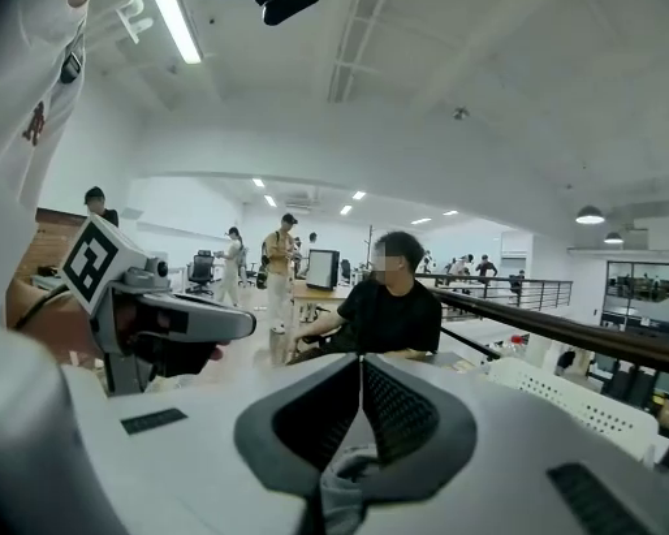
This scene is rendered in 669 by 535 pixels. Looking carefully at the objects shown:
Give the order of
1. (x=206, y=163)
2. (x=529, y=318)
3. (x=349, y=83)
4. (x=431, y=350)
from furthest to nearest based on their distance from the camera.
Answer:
(x=206, y=163), (x=349, y=83), (x=431, y=350), (x=529, y=318)

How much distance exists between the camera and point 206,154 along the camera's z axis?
2.258 metres

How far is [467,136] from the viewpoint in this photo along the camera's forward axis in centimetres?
232.6

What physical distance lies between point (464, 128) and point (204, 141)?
3.895 metres

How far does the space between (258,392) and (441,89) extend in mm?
3095

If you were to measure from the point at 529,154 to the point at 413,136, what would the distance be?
219.1cm

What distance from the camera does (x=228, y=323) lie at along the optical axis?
0.555 feet

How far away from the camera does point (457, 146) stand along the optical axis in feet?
7.857

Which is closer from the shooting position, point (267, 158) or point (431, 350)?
point (431, 350)

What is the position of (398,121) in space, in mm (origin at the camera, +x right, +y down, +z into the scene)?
(877, -2123, 2320)

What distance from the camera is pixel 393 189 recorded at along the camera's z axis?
2.597 metres

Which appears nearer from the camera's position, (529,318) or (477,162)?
(529,318)

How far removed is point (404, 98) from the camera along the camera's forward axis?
6.688 feet

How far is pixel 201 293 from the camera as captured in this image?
13.867 feet

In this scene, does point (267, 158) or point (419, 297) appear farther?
point (267, 158)

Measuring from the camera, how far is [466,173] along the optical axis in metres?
2.524

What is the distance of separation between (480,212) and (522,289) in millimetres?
2324

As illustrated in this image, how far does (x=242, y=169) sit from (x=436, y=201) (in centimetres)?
283.0

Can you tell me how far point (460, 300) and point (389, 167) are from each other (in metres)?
2.283

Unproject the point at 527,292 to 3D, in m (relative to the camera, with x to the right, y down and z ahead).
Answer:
(4.402, 0.627, 3.217)

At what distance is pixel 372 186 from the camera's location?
101.23 inches

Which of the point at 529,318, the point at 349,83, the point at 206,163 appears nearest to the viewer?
the point at 529,318

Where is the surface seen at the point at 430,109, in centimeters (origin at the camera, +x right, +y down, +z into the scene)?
(133.8, -233.6, 216.8)
